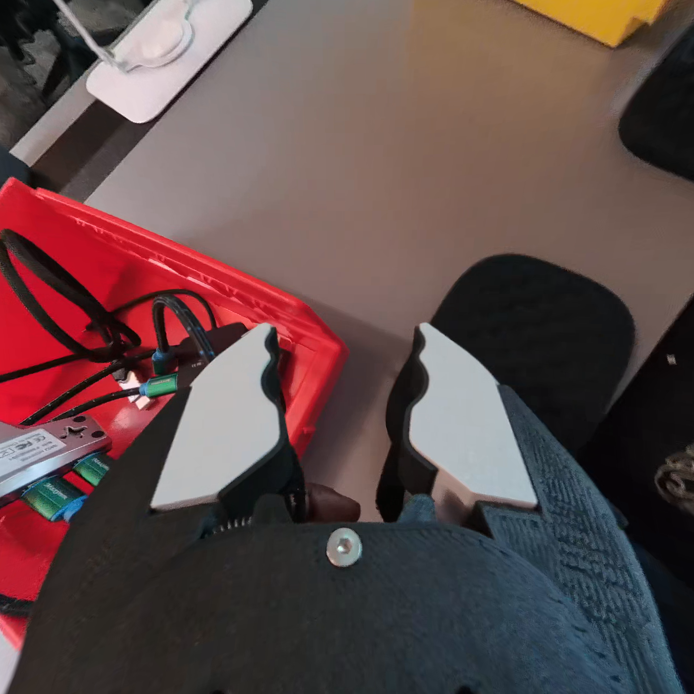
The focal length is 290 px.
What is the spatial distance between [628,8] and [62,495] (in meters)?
0.556

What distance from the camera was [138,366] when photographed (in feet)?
0.921

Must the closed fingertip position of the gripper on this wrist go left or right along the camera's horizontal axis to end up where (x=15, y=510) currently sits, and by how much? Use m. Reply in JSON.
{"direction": "left", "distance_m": 0.242}

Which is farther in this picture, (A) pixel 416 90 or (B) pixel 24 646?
(A) pixel 416 90

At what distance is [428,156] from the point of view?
0.920 ft

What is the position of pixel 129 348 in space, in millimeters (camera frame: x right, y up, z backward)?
(-212, -2, -284)

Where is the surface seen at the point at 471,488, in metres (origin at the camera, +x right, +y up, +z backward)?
(0.026, -0.030, -0.062)

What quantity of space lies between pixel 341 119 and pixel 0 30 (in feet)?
5.609

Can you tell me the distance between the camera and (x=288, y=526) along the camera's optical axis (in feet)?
0.171

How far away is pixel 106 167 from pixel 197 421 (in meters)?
0.467

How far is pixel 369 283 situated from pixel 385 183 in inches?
4.17

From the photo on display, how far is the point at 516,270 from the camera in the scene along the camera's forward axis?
22.1cm

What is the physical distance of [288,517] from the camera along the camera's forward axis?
0.189 feet

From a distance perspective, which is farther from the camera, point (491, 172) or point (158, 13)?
point (158, 13)

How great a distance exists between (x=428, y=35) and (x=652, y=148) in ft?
0.826

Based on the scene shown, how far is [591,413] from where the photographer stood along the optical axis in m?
0.190

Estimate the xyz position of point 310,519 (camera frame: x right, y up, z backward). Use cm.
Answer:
(-2.0, -9.4, -15.9)

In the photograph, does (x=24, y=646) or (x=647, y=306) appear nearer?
(x=24, y=646)

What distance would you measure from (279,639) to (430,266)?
0.835ft

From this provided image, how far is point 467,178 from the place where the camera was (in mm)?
266

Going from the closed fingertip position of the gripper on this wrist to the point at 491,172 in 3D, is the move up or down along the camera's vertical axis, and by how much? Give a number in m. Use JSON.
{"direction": "up", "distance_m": 0.148}

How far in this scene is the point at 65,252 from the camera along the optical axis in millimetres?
270

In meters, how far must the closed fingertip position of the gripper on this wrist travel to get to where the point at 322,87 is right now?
0.340

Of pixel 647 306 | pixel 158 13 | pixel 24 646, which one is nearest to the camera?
pixel 24 646

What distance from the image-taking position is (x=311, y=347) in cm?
24.3

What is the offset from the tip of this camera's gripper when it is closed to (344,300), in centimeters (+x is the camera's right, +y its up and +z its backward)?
(-0.1, 3.3, -12.0)

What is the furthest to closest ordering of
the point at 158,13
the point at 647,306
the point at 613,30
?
the point at 158,13 → the point at 613,30 → the point at 647,306
